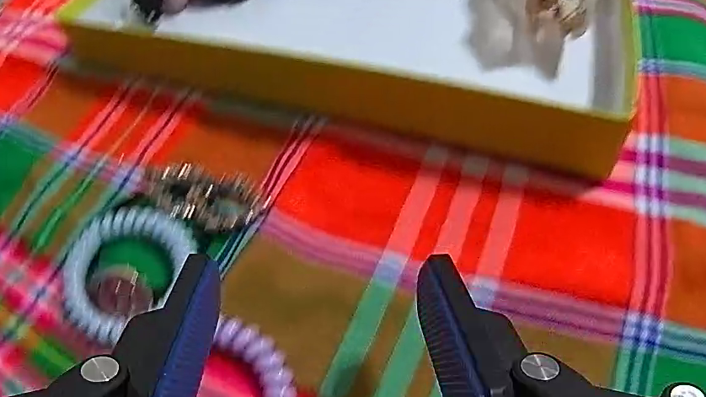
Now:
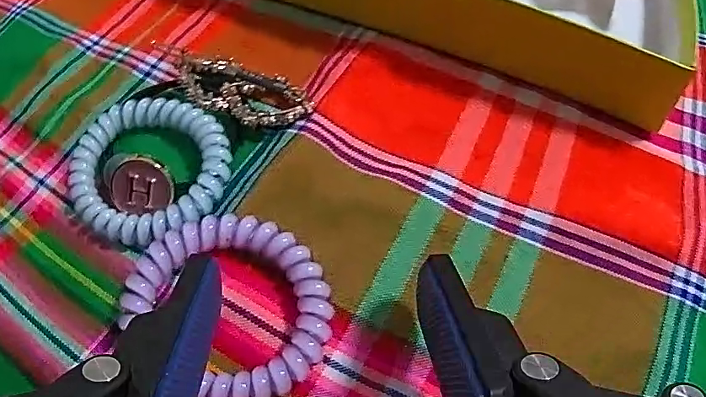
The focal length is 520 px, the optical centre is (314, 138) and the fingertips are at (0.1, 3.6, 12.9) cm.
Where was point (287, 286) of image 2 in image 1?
[254, 376]
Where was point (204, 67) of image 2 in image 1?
[169, 175]
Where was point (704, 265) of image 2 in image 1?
[658, 308]
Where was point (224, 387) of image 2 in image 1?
out of view
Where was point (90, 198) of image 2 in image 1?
[83, 306]
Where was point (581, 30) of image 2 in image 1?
[513, 99]
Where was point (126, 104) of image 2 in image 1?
[105, 216]
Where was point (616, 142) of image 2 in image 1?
[563, 198]
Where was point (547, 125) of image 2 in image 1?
[493, 191]
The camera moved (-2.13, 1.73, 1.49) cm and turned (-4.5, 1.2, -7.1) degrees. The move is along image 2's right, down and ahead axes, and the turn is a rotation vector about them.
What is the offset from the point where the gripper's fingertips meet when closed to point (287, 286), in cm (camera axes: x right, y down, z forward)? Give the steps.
Same point in image 1: (254, 376)
Lens distortion: too large to triangulate
Depth ≈ 13.4 cm
Right of the camera = (x - centre x) × depth / focal length = (287 - 314) × 13.4 / 520 = -0.7 cm
Down from the camera = (y - centre y) × depth / focal length = (286 - 138) × 13.4 / 520 = 3.8 cm
From the fingertips = (right, down, depth) - fingertips = (-0.7, 3.8, 13.4) - (0.1, 3.6, 12.9) = (-0.8, 0.2, 0.5) cm
Between the fingers? yes
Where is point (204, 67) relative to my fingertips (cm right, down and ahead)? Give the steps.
Same point in image 1: (169, 175)
Lens distortion: small
Corrected for the turn = (169, 175) rotated by (4.5, -1.2, 7.1) degrees = (156, 115)
Disparity in x = 156 - 204 = -48 px
Pixels from centre = 156 - 314 = -158 px
Depth = (focal length × move right - pixels from centre × move ahead) / disparity = (520 × (-2.13) - (-158) × 1.49) / (-48) = (-1107.6 - (-235.42)) / (-48) = -872.18 / (-48) = 18.2 cm
Right of the camera ≈ -4.0 cm
Down from the camera ≈ -2.6 cm
From the fingertips = (right, down, depth) - fingertips = (-4.0, -2.6, 18.2) - (0.1, 3.6, 12.9) = (-4.1, -6.2, 5.3) cm
Between the fingers? no
